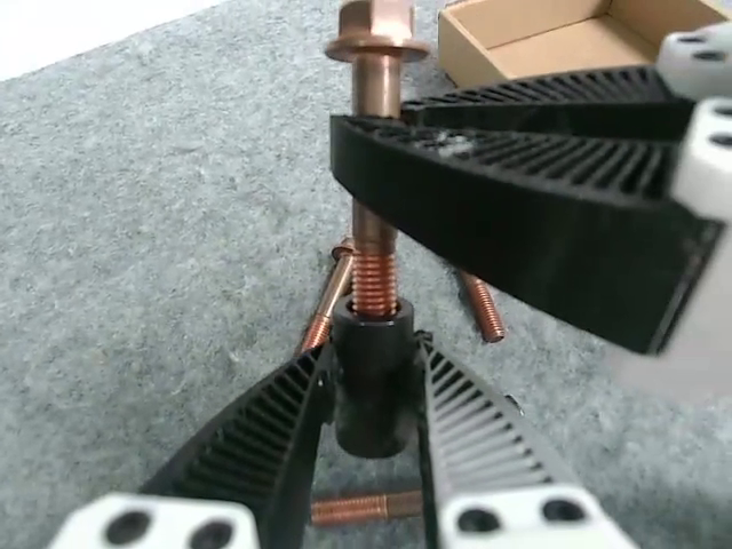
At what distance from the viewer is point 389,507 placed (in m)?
0.19

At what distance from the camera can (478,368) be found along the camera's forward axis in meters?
0.23

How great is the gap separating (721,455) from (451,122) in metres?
0.19

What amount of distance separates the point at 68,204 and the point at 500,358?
26.0cm

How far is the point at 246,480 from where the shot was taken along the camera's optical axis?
3.38 inches

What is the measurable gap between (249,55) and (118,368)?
0.26 metres

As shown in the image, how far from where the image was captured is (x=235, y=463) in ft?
0.29

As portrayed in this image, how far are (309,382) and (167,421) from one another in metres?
0.14

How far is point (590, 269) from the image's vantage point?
0.186 feet

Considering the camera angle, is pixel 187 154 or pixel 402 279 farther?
pixel 187 154

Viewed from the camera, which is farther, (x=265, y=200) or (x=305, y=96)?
(x=305, y=96)

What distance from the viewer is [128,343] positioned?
245mm

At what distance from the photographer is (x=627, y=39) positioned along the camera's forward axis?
374 millimetres

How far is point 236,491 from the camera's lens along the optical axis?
3.29 inches

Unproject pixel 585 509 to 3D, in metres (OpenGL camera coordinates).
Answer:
(0.031, -0.033, -0.073)

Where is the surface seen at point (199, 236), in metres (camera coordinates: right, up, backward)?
(-0.091, 0.022, -0.285)

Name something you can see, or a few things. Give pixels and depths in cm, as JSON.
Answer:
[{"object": "black sleeve", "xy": [372, 378], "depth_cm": 11.8}, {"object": "copper bolt", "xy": [376, 89], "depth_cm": 10.0}]

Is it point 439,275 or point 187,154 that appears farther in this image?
point 187,154
